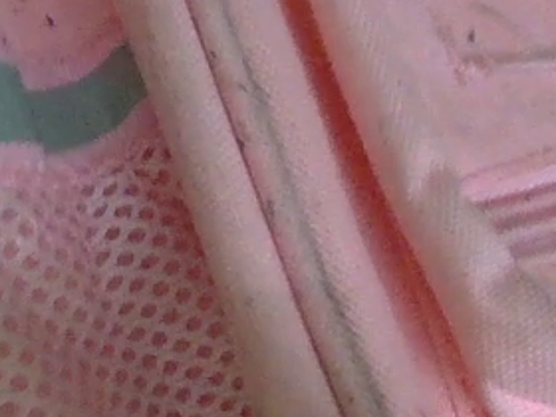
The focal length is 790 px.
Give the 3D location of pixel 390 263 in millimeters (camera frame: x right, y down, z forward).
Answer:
(18, 9, 128)

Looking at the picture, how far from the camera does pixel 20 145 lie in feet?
0.326

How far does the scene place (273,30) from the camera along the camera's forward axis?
114 mm

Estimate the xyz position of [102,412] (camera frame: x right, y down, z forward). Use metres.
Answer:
(-0.022, 0.026, 0.096)

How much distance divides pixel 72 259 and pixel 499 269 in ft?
0.237

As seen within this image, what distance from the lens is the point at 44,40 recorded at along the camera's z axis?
116 mm

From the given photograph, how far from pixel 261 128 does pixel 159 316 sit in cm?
2.9

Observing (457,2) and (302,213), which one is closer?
(302,213)

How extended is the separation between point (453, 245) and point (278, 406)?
0.163 feet

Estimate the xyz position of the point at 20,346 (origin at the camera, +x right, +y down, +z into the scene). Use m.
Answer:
(-0.030, 0.016, 0.089)

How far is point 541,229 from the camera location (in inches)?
6.59

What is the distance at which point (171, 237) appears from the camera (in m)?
0.111

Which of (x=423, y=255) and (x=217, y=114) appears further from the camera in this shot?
(x=423, y=255)

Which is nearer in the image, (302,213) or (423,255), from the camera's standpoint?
(302,213)

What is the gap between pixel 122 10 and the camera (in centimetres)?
10.8

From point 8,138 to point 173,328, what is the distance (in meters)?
0.033

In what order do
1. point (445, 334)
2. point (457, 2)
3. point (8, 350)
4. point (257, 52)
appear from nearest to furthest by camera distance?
1. point (8, 350)
2. point (257, 52)
3. point (445, 334)
4. point (457, 2)

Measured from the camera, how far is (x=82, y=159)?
111 mm

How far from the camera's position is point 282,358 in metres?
0.096

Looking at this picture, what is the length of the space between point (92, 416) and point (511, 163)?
111 mm

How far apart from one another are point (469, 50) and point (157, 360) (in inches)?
4.56

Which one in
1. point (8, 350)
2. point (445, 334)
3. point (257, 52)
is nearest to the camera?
point (8, 350)

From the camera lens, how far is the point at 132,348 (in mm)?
104
